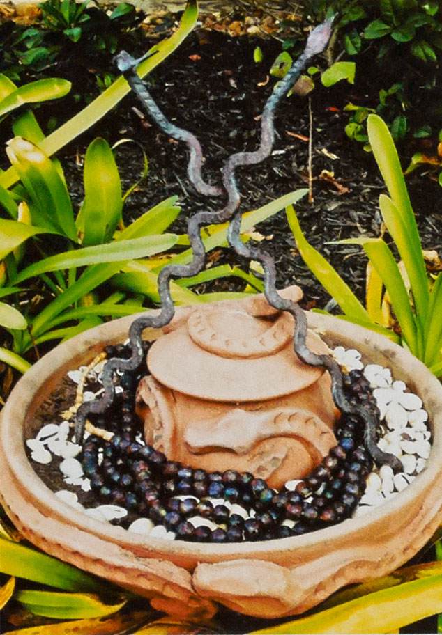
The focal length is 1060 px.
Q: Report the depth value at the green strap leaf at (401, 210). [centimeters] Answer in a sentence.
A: In this image, the depth of the green strap leaf at (401, 210) is roughly 120.6 centimeters.
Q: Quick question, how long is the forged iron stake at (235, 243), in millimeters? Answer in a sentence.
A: The maximum extent of the forged iron stake at (235, 243) is roughly 393 millimeters.
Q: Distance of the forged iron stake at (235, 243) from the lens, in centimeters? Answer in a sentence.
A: Seen from the camera, the forged iron stake at (235, 243) lies at a depth of 87.8 centimeters.
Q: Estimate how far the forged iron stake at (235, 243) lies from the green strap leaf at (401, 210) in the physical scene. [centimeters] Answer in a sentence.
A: The 3D distance between the green strap leaf at (401, 210) and the forged iron stake at (235, 243) comes to 38.6 centimeters.
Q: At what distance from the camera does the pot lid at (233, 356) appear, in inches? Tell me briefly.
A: The pot lid at (233, 356) sits 35.7 inches from the camera.
